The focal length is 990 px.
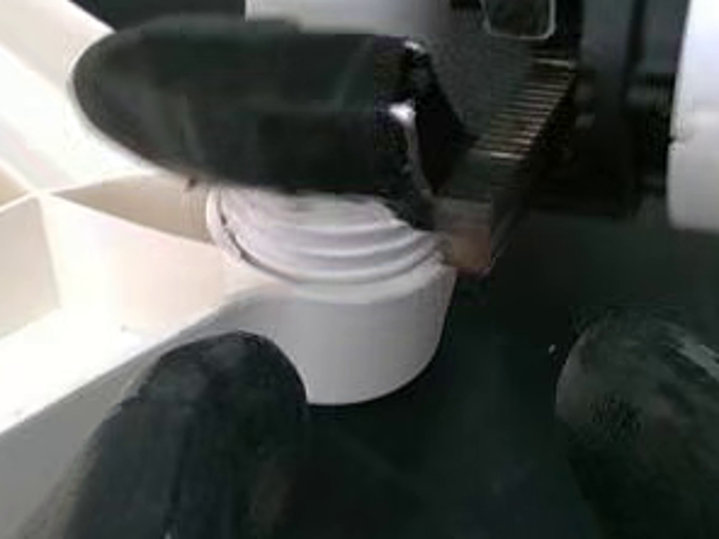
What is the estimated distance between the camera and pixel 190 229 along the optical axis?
0.694 ft

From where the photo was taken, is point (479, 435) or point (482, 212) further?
point (479, 435)

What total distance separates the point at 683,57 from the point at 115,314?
0.409ft

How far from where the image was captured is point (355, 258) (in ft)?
0.580

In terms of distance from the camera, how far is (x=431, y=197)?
142mm

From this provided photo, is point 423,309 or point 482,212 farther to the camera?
point 423,309

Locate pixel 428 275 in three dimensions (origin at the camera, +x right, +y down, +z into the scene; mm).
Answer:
(13, 1, 188)

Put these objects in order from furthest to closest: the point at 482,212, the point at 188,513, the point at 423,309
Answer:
the point at 423,309, the point at 482,212, the point at 188,513

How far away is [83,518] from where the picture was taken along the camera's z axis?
65 mm

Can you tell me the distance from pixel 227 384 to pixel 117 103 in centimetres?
9.9

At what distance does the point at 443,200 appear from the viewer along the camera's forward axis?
0.142 meters

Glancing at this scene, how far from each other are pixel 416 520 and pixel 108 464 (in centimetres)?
12.7

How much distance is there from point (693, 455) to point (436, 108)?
7.8 cm

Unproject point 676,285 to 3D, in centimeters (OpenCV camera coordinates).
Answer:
(8.0, 0.4, 25.0)

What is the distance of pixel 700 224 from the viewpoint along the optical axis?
15.4cm

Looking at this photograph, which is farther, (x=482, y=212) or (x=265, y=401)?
(x=482, y=212)

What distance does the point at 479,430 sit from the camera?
20.3cm

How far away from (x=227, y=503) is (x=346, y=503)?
12.0 centimetres

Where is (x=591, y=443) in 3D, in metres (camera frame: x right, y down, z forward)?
(0.022, 0.016, 0.092)

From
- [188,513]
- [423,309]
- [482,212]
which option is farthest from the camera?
[423,309]

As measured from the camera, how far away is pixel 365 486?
0.629 ft

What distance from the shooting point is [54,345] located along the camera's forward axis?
0.204 metres

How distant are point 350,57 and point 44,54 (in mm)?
132
